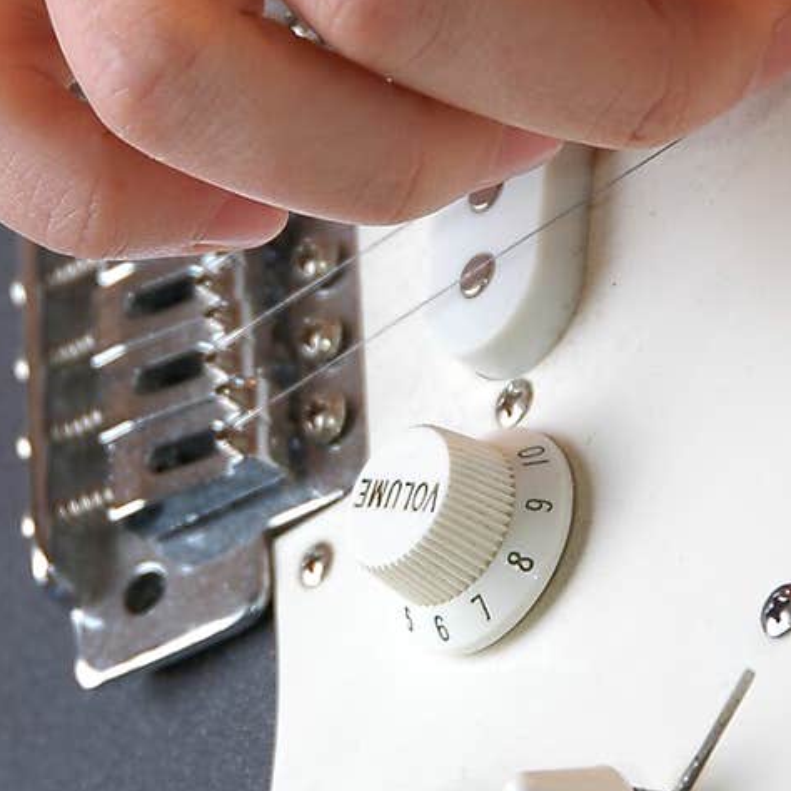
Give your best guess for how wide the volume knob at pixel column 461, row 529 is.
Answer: 2.1 centimeters
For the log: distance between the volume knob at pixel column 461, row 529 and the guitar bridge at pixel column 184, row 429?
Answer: 6.8 centimeters
